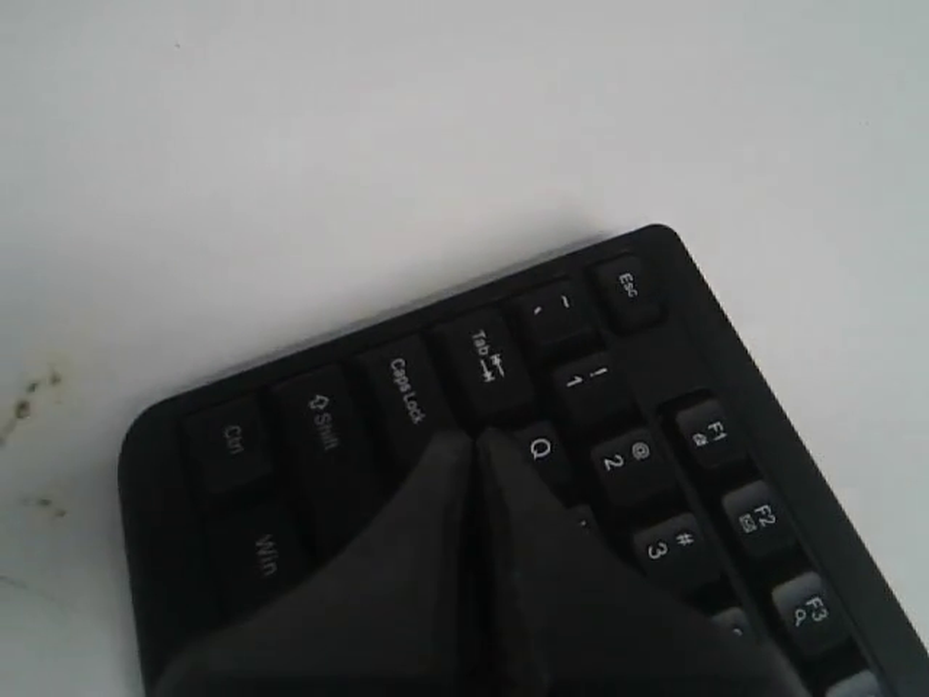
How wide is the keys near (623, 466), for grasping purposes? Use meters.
That'd be about 0.014 meters.

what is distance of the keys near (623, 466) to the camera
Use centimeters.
Close to 15.1 centimeters.

